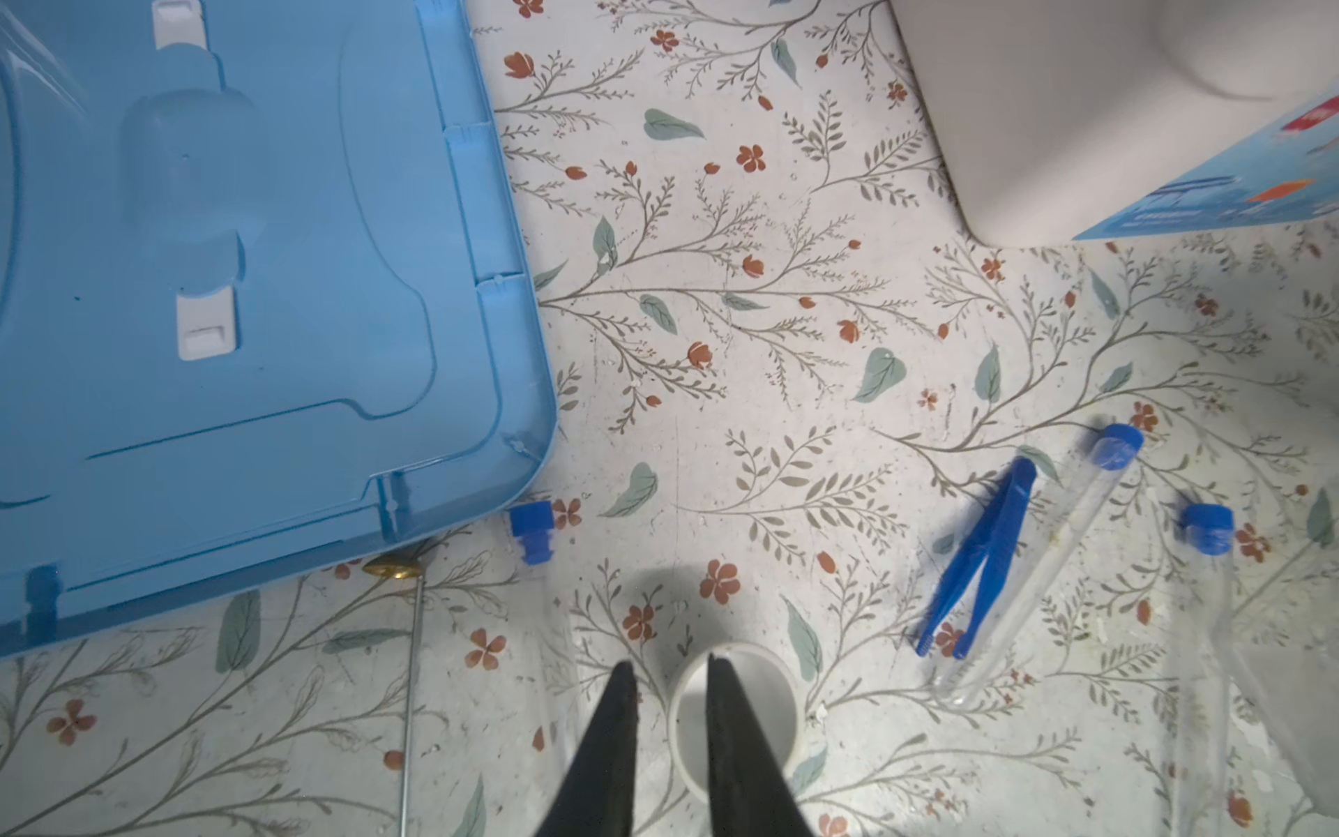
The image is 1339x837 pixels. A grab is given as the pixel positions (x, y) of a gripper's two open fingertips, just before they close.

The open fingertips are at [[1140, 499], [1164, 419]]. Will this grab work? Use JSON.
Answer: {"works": false, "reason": "misses"}

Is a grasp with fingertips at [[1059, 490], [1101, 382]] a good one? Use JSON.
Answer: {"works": false, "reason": "slips"}

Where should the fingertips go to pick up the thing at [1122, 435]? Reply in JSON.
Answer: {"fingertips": [[1087, 511], [1125, 400]]}

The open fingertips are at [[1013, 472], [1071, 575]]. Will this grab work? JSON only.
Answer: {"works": false, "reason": "slips"}

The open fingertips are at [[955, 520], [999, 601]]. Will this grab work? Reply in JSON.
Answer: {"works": true}

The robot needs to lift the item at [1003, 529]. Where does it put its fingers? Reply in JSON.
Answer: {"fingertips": [[954, 499], [1006, 613]]}

